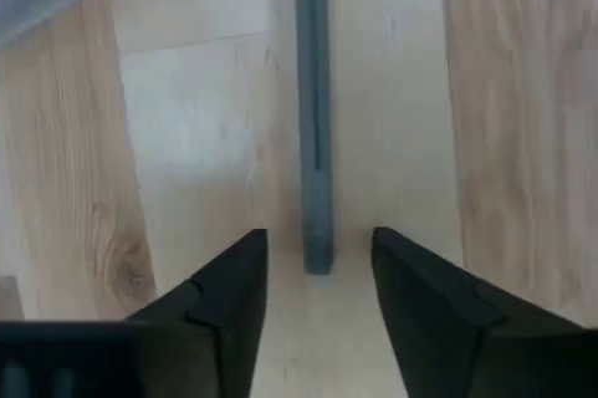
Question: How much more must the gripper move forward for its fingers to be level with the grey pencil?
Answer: 1.0cm.

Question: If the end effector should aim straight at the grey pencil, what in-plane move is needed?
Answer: Left 0.4cm, up 3.8cm.

